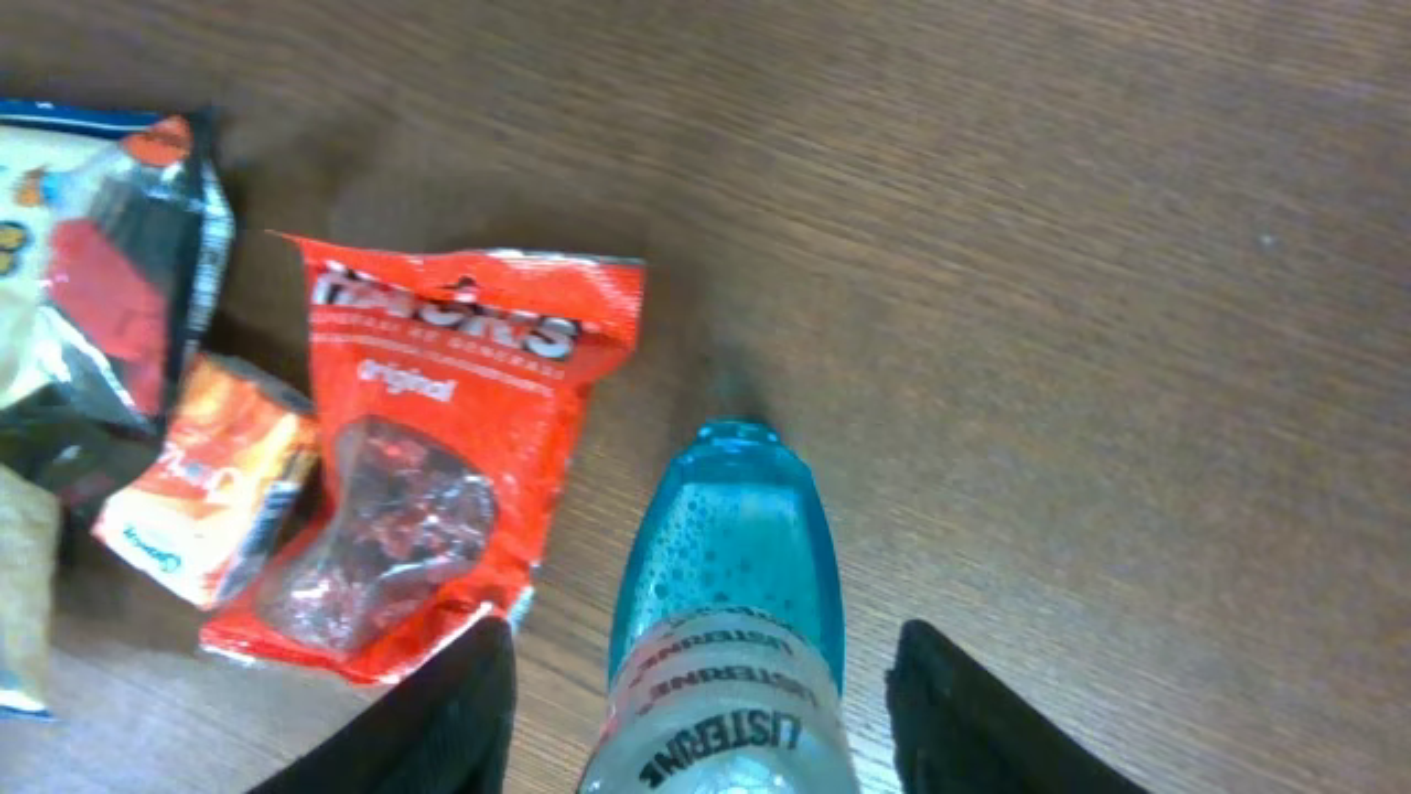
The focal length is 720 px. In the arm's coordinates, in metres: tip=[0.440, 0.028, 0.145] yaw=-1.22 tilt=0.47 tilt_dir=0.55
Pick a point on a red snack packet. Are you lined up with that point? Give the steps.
Red snack packet: at (468, 340)
Where the gripper would land: (747, 513)
Gap right in the picture ≈ -0.086 m
Gap up in the picture ≈ 0.056 m
Picture right, in the arm's axes = (cos(yaw), sin(yaw)) = (cos(-1.22), sin(-1.22)) = (0.344, -0.939)
Picture up, in the arm's axes = (-sin(yaw), cos(yaw)) = (0.939, 0.344)
Move = gap right × picture right + gap up × picture up = -0.086 × (0.344, -0.939) + 0.056 × (0.939, 0.344) = (0.023, 0.100) m
New position = tip + move = (0.440, 0.028) + (0.023, 0.100) = (0.463, 0.128) m
Distance to move = √(0.023² + 0.100²) = 0.103 m
Lined up (within 0.02 m)? 0.103 ≥ 0.02, so no
